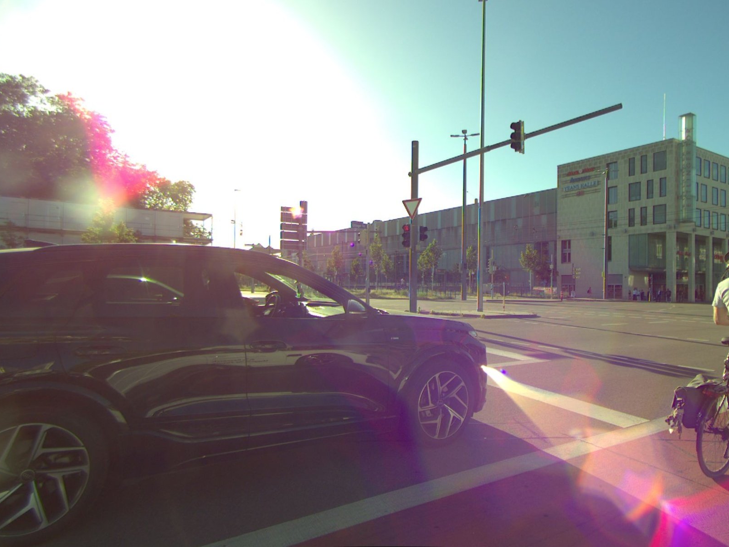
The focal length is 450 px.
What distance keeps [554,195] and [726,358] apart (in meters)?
75.7

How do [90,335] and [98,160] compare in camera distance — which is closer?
[90,335]

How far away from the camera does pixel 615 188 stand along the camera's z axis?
63.9 m

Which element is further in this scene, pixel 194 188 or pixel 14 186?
pixel 194 188

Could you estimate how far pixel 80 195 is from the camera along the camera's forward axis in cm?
5180

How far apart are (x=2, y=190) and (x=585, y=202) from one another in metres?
70.8

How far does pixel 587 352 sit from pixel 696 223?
6834 centimetres

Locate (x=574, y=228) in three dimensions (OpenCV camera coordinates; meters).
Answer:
(33.39, -6.87, 69.25)

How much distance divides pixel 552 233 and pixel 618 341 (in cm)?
6826

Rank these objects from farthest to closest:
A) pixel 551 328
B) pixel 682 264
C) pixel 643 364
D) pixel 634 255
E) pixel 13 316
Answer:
pixel 682 264 → pixel 634 255 → pixel 551 328 → pixel 643 364 → pixel 13 316

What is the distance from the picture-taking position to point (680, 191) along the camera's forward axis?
5727 centimetres

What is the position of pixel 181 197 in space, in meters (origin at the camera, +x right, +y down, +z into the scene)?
(-26.20, -10.55, 66.35)

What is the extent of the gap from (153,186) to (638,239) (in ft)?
233

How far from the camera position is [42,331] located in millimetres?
2724

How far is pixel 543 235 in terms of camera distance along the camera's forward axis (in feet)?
244

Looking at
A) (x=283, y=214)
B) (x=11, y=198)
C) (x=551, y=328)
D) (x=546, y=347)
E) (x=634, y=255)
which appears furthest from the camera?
(x=634, y=255)

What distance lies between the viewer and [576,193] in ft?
227

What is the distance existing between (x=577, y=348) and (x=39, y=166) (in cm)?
6293

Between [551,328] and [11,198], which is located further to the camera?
[11,198]

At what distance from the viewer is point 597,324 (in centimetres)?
1398

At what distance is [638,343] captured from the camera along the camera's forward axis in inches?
392

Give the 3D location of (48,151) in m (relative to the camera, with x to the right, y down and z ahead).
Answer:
(-31.86, -11.91, 47.60)

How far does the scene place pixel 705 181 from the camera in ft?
206
